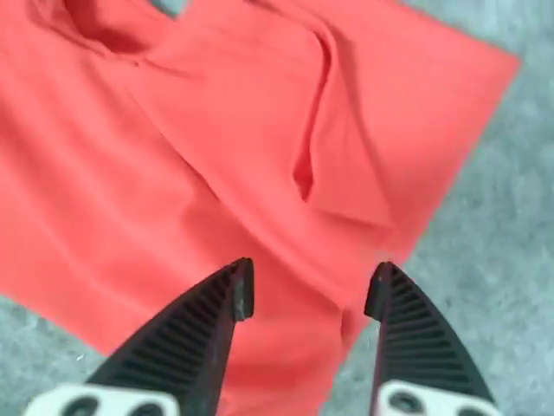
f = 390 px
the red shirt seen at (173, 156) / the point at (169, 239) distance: 3.9 cm
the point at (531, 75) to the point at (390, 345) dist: 12.7 cm
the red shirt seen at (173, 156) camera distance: 16.5 cm
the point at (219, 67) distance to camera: 15.3 cm
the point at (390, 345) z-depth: 9.1 cm
